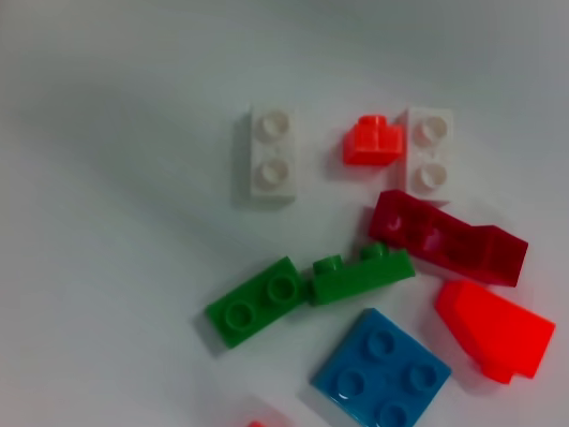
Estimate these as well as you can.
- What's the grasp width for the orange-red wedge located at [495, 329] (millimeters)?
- Close to 23 millimeters.
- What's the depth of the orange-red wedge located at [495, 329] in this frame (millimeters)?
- Maybe 201 millimeters.
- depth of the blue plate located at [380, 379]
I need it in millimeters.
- It's about 201 millimeters away.
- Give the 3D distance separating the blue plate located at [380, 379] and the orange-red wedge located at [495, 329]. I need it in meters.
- I get 0.038 meters.
